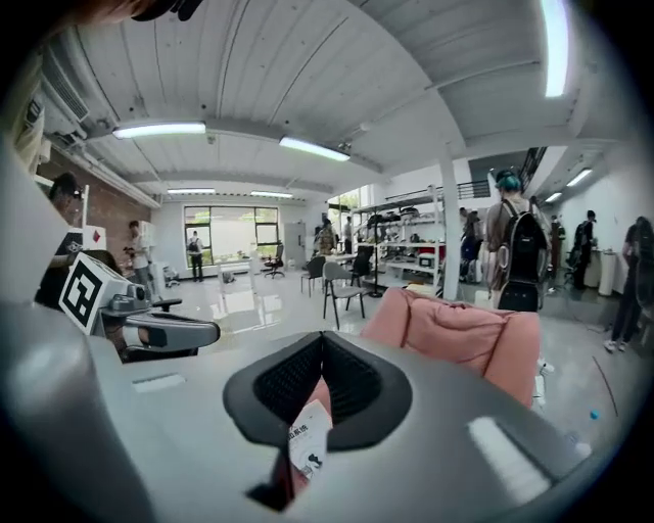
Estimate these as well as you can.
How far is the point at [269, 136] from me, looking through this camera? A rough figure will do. The camera is separated from the point at [269, 136] by 1.8 metres.
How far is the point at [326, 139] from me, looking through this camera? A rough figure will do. The camera is separated from the point at [326, 139] by 2.3 metres.
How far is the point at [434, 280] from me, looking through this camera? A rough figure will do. The camera is separated from the point at [434, 280] by 2.1 metres.
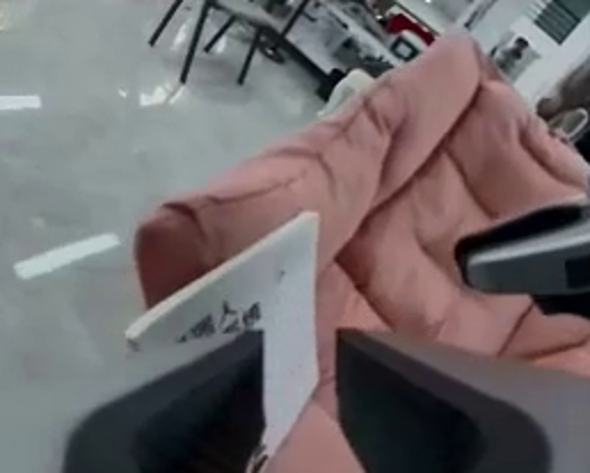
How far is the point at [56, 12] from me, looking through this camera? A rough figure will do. The camera is separated from the point at [56, 12] by 1.2 metres.
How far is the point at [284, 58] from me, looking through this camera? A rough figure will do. The camera is separated from the point at [284, 58] by 2.6 metres.
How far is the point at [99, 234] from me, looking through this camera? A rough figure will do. The camera is separated from the point at [99, 234] by 0.8 metres.
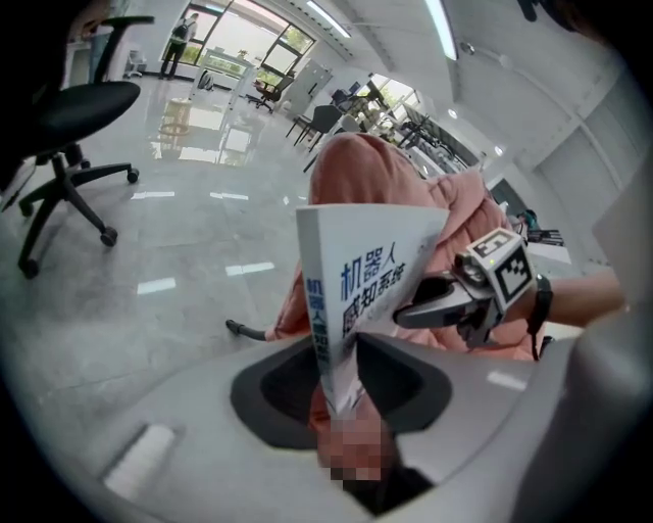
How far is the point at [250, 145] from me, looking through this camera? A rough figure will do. The camera is separated from the point at [250, 145] by 1.2 metres.
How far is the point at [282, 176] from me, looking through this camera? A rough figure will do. The camera is separated from the point at [282, 176] by 1.2 metres.
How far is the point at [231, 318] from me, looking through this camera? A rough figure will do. The camera is separated from the point at [231, 318] by 0.4 metres.
